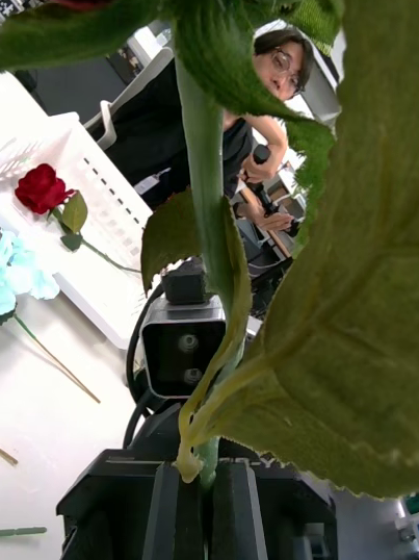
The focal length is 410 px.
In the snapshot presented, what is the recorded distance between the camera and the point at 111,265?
2.610ft

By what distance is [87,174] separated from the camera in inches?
32.29

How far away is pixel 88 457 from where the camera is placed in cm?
52.2

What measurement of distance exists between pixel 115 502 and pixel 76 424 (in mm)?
392

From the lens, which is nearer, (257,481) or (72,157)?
(257,481)

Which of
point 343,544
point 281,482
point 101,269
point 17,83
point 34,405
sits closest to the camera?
point 281,482

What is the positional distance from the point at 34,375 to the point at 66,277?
0.15 meters

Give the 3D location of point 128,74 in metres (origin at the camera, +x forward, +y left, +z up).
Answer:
(4.270, 0.865, 2.196)

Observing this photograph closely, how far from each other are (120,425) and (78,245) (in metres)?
0.31

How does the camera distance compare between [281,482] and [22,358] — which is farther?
[22,358]

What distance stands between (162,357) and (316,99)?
18.129ft

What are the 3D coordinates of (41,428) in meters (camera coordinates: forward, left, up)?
(0.487, 0.201, -0.177)

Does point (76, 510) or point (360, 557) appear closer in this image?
point (76, 510)

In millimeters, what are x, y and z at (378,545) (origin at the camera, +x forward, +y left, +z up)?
(3336, -1375, -2160)

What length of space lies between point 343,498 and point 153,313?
12.059 feet

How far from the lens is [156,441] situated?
202 millimetres

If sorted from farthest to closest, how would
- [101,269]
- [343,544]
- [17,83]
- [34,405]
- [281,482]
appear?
1. [343,544]
2. [17,83]
3. [101,269]
4. [34,405]
5. [281,482]

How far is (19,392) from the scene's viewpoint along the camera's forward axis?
1.596ft

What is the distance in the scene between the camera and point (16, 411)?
0.47 metres

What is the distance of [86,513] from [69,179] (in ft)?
2.42

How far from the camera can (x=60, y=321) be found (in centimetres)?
60.9

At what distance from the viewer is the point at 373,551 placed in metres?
3.19

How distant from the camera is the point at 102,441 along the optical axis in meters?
0.56
